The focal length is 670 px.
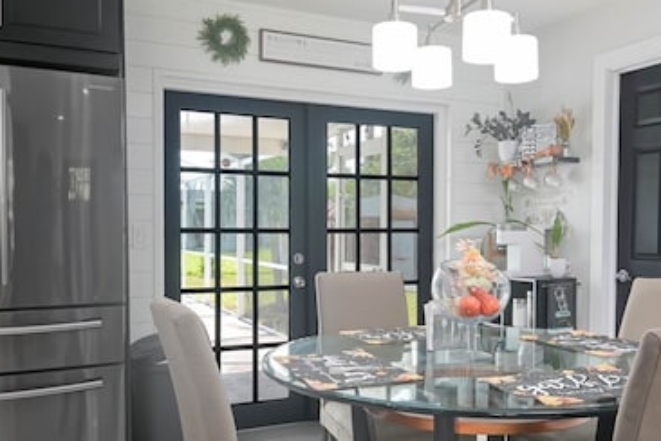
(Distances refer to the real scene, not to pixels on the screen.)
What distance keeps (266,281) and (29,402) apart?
5.25 feet

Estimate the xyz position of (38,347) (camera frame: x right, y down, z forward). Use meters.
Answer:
(-1.16, 0.51, 2.75)

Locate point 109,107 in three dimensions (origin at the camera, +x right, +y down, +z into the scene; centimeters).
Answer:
(-92, -47, 287)

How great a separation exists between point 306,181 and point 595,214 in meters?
1.75

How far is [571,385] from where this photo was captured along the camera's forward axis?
5.71 feet

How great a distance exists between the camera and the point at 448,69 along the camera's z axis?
2193 mm

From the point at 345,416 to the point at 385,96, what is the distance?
235 cm

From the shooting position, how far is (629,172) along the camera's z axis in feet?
12.2

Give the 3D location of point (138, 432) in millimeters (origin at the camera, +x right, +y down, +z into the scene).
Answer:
(-907, 1008, 3248)

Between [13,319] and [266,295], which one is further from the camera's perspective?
[266,295]

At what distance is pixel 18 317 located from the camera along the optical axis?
273cm

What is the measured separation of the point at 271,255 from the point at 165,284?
649 mm

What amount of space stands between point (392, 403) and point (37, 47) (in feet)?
6.94

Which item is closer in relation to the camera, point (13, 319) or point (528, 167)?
point (13, 319)

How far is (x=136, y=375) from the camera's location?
319 centimetres

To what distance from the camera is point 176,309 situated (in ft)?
5.67

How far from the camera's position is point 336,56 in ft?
13.5

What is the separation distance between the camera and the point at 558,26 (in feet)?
13.6

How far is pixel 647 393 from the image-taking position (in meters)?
1.30

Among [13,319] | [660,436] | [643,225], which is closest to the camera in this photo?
[660,436]

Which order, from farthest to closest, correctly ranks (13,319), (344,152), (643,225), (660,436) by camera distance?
(344,152)
(643,225)
(13,319)
(660,436)

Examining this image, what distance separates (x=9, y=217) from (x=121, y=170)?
18.1 inches
